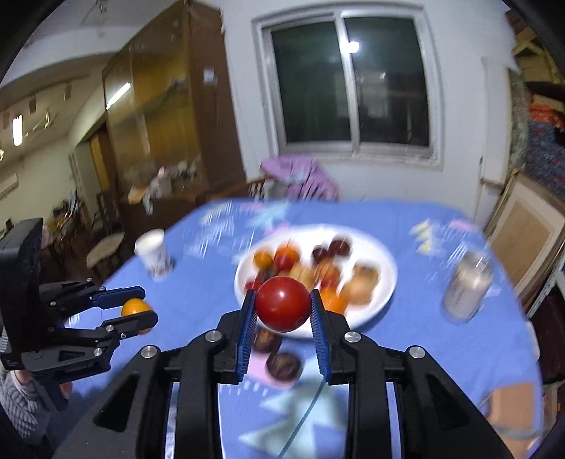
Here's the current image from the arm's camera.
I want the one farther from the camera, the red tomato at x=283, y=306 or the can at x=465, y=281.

The can

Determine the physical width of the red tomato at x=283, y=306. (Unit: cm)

2.9 cm

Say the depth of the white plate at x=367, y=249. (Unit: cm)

37.9 cm

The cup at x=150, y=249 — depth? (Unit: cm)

37.8 cm

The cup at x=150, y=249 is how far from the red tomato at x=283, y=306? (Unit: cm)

38.3 cm

